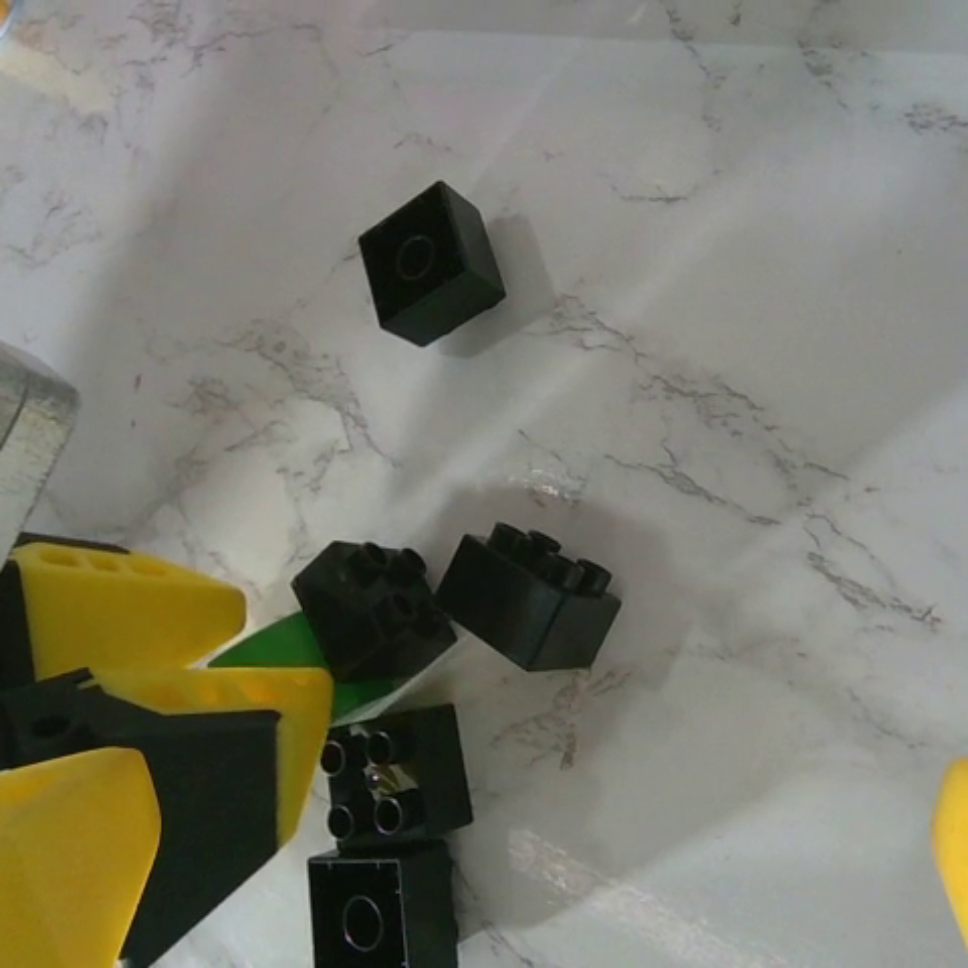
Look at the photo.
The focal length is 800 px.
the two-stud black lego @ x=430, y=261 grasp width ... 1.4 in
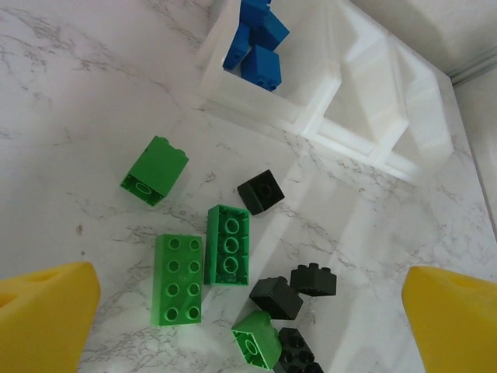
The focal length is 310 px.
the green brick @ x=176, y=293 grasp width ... 1.4 in
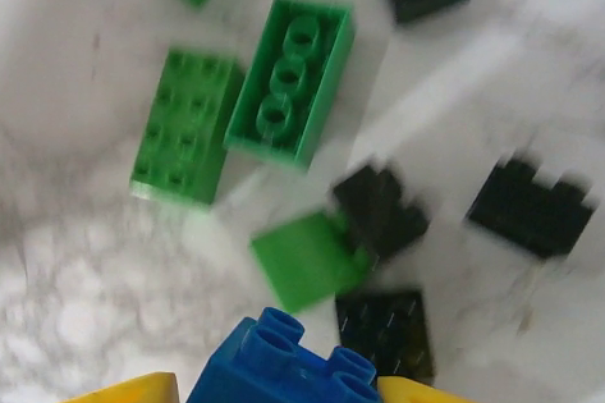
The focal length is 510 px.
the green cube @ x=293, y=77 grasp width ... 1.4 in
